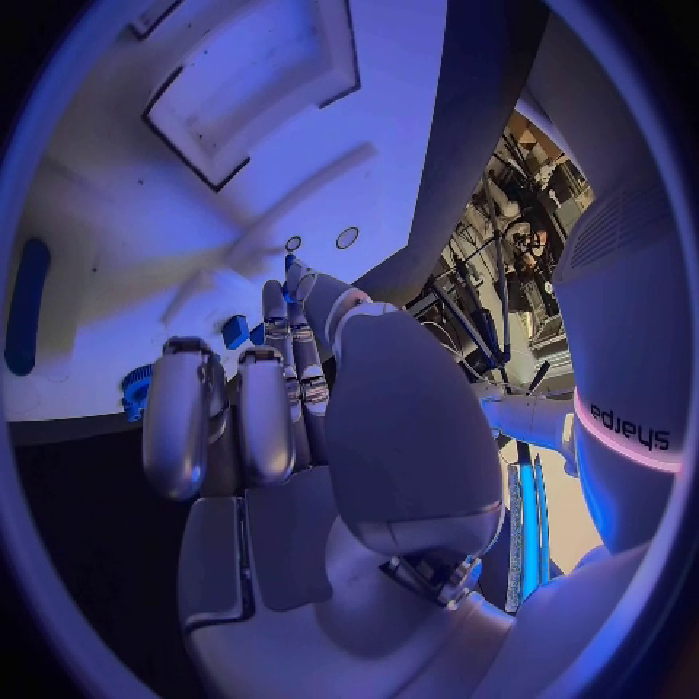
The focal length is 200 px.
What's the distance to point (358, 149) from the camera position, in mm? Return JSON.

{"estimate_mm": 95}

What's the distance to point (178, 300) from the camera position, in mm? Return JSON.

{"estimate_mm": 107}

What's the distance to point (284, 146) from the camera position, in mm? Return JSON.

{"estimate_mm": 74}

